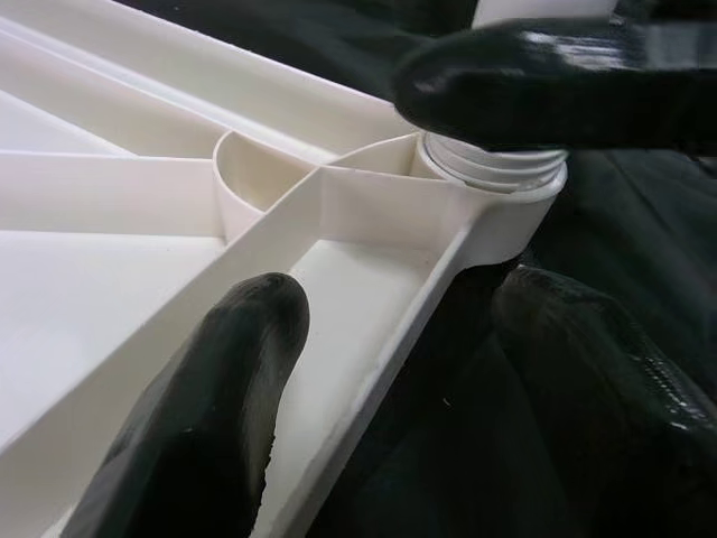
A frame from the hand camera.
[INFO] farther target (point (147, 221), point (71, 137)): point (71, 137)
